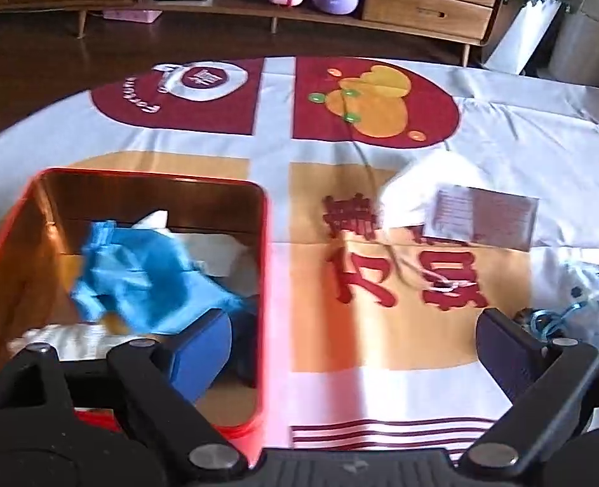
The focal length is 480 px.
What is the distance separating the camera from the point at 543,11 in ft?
5.119

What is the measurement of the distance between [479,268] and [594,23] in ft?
5.808

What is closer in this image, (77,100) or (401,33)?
(77,100)

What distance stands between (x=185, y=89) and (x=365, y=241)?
11.61 inches

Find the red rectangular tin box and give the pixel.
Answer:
(258, 288)

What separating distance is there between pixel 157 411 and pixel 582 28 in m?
2.102

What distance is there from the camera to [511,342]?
0.356ft

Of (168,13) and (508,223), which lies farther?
(168,13)

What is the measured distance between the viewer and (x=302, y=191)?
43.2 centimetres

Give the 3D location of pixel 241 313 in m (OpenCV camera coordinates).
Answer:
(-0.033, 0.040, 0.268)

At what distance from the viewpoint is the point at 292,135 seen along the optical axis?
1.608 ft

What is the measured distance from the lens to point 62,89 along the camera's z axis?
4.587 feet

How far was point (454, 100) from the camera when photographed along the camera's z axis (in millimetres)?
591

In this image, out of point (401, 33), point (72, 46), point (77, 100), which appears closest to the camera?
point (77, 100)

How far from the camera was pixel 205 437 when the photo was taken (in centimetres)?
6.8

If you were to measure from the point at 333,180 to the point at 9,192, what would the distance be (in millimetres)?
312

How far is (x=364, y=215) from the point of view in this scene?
41.1cm

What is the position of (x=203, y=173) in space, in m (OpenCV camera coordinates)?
(-0.089, -0.063, 0.432)
